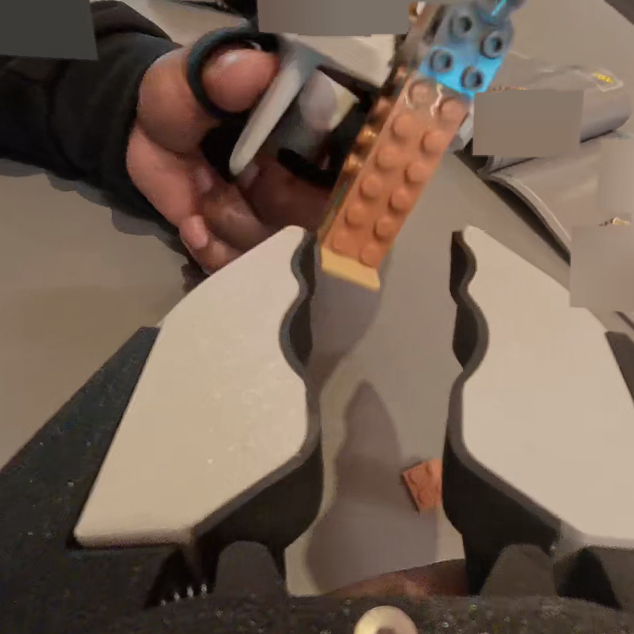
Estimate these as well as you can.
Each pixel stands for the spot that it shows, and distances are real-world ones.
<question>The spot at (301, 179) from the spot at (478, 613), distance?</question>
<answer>about 0.171 meters</answer>
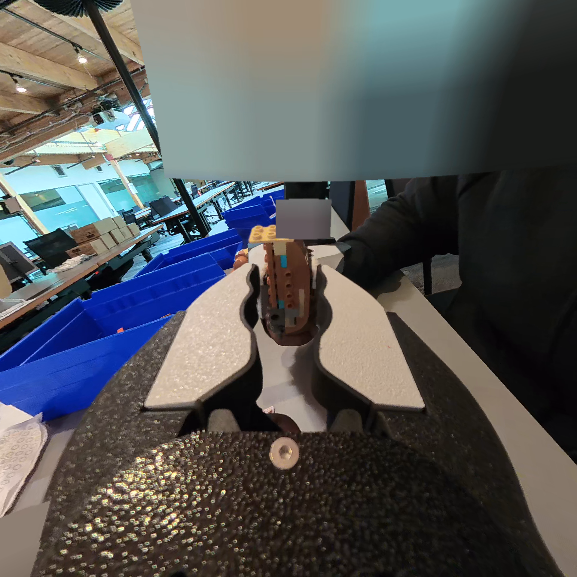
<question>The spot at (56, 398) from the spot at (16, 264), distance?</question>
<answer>about 2.889 meters</answer>
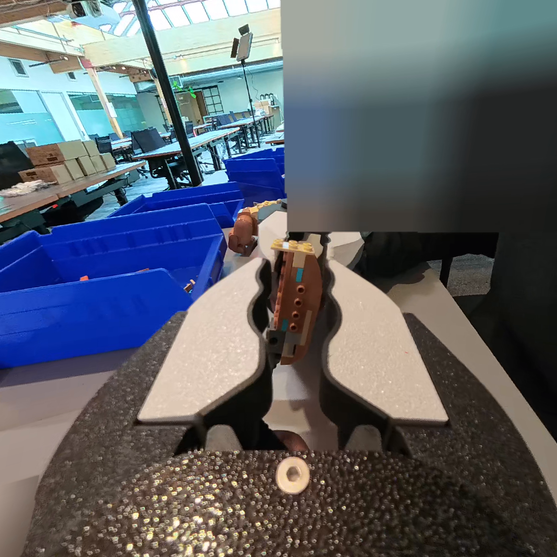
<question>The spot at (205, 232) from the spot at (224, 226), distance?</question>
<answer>about 0.201 meters</answer>
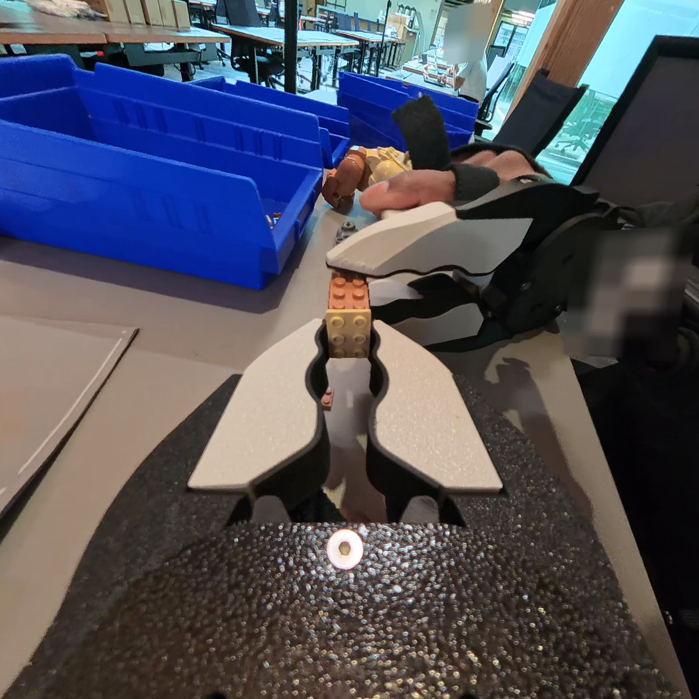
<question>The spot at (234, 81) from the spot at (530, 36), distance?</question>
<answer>about 5.617 meters</answer>
